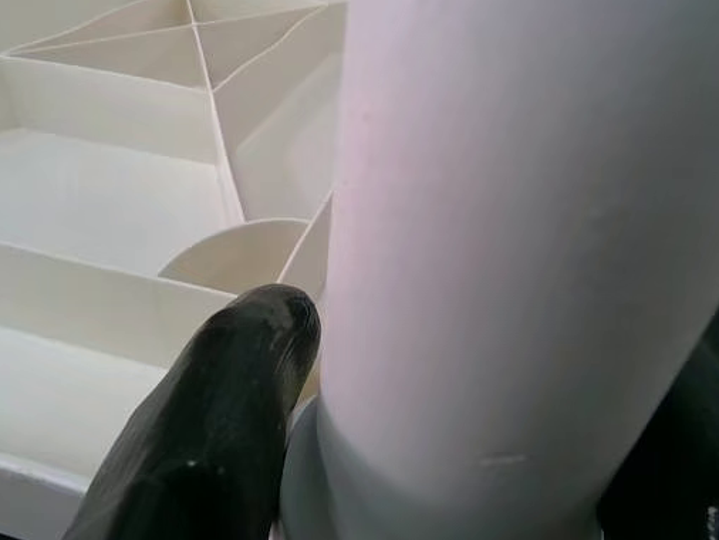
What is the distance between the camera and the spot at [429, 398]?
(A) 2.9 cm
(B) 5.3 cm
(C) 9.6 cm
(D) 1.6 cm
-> (B) 5.3 cm
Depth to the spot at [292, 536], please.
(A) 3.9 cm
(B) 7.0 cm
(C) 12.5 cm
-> (B) 7.0 cm
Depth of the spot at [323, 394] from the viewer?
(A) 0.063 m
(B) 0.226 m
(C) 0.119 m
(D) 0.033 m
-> (A) 0.063 m
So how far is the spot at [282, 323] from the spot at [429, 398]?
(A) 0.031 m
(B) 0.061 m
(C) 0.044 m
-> (A) 0.031 m
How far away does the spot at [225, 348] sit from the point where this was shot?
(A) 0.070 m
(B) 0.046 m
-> (A) 0.070 m
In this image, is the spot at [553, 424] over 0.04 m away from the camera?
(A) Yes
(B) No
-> (A) Yes
